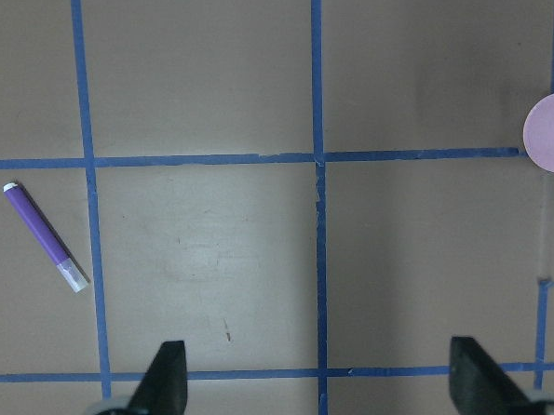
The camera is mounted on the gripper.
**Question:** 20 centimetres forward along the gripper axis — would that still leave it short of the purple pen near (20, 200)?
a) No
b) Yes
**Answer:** b

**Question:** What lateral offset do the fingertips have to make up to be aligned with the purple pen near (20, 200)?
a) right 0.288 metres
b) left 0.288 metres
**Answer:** b

